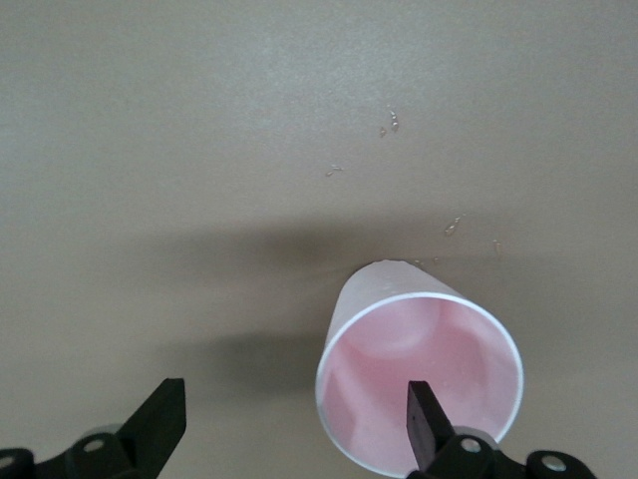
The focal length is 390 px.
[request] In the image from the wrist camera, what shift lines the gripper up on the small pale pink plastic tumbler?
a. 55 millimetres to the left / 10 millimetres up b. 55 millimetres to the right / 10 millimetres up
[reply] b
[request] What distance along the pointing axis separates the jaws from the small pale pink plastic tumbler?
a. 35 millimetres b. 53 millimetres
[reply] b
